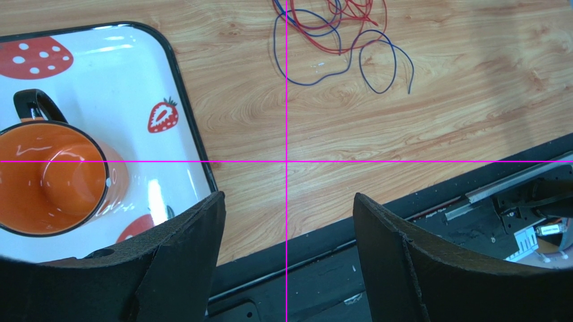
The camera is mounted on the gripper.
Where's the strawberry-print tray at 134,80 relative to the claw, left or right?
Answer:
From what I can see, left.
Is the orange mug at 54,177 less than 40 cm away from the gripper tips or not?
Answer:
yes
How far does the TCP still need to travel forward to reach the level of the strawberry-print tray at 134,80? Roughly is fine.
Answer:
That'd be 19 cm.
